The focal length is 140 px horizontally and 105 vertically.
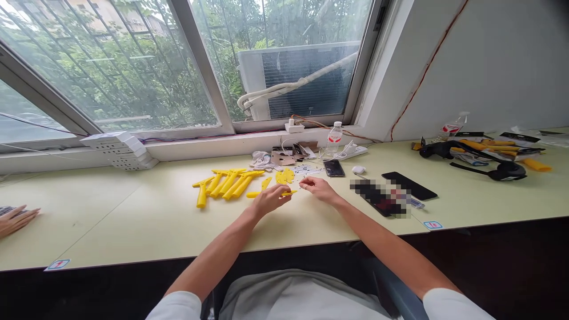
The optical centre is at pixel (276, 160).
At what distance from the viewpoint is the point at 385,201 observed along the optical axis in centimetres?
45.6

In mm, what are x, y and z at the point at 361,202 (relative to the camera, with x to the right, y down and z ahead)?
(287, 187, 479)

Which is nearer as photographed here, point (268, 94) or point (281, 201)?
point (281, 201)

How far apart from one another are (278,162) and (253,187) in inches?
8.41

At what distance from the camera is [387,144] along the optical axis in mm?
820

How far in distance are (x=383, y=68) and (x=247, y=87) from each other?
0.639 metres

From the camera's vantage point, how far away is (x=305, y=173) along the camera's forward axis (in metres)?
0.631

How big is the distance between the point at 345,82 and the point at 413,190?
2.267ft

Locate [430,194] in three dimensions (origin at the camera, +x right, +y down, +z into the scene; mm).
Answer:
(529, 155, 486)

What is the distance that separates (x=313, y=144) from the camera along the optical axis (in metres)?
0.841

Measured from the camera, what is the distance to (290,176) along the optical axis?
613mm

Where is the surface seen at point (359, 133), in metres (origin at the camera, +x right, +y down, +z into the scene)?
(0.456, -0.200, 0.782)

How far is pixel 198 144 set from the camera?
785mm

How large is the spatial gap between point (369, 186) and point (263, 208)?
388 mm

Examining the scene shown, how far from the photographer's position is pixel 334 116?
0.827m

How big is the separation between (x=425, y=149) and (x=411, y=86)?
37.7cm

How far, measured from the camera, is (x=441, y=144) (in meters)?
0.589

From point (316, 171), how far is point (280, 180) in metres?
0.177

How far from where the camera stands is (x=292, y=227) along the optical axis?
1.325ft
